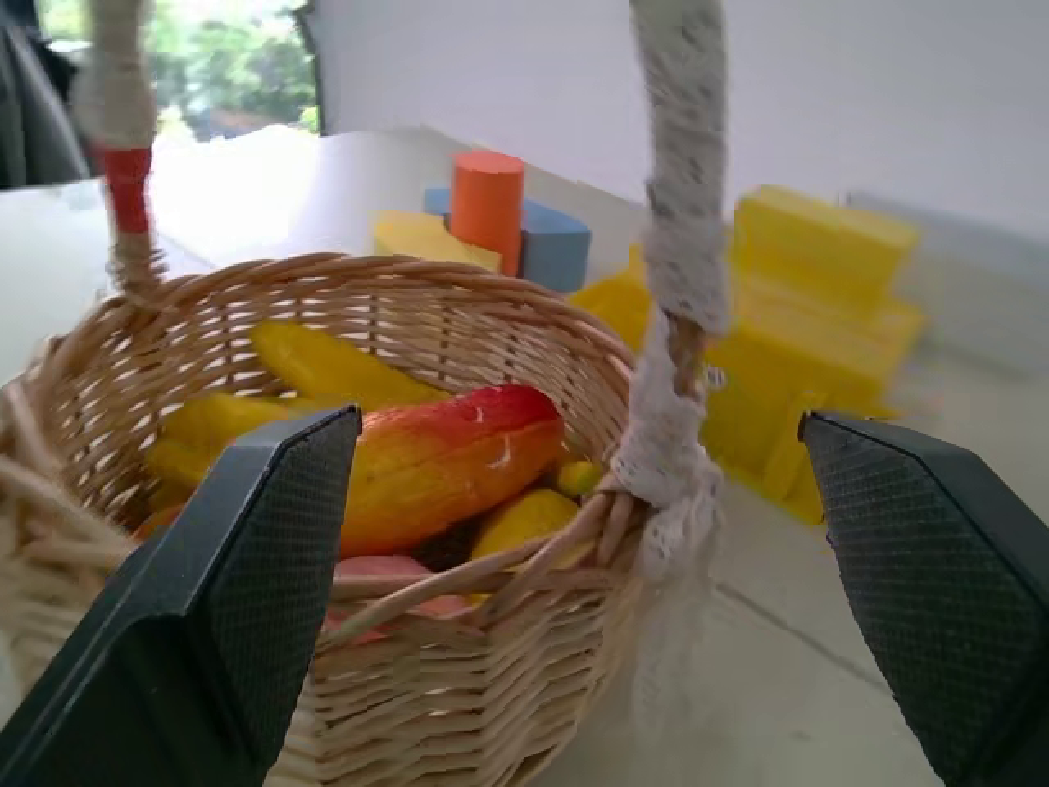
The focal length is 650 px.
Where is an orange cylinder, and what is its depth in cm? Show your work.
Pixel: (489, 179)
Edge pixels: (451, 210), (520, 214)
Apparent size = √((520 − 451)² + (214 − 210)²) = 69 px
True size ≈ 4.6 cm
Depth = focal length × true size / apparent size = 650 × 4.6 / 69 = 43.3 cm
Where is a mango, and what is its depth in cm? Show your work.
Pixel: (443, 463)
Edge pixels: (434, 404), (459, 521)
Apparent size = √((459 − 434)² + (521 − 404)²) = 120 px
True size ≈ 4.4 cm
Depth = focal length × true size / apparent size = 650 × 4.4 / 120 = 23.8 cm
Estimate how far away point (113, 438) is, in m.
0.223
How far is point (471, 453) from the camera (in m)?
0.231
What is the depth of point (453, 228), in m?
0.443
